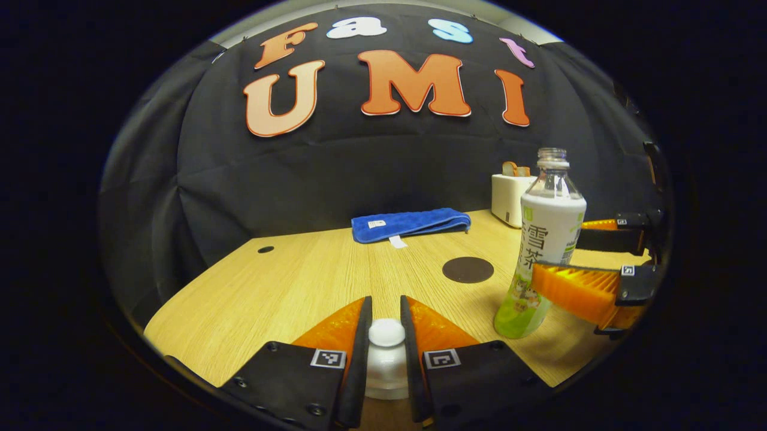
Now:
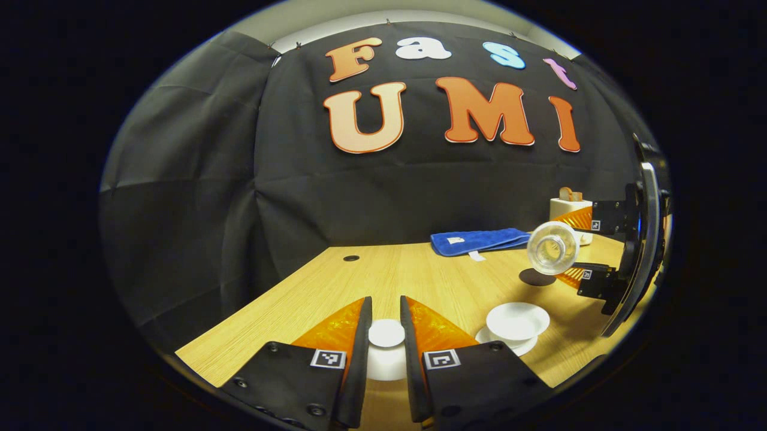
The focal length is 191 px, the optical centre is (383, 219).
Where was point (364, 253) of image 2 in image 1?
[279, 243]
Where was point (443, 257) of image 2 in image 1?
[360, 244]
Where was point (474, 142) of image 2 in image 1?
[395, 113]
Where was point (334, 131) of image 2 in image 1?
[249, 117]
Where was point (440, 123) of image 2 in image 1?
[358, 97]
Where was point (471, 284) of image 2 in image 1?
[379, 276]
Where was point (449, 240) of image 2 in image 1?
[369, 225]
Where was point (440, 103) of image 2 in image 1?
[360, 77]
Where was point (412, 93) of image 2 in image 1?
[331, 70]
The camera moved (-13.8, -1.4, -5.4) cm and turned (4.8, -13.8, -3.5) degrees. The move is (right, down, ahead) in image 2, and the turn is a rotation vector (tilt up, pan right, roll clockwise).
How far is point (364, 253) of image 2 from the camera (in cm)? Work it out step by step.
In image 1: (279, 243)
Lens distortion: too large to triangulate
Depth by eye ≈ 69.4 cm
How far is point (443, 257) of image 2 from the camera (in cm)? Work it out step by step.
In image 1: (360, 244)
Lens distortion: too large to triangulate
Depth by eye ≈ 59.0 cm
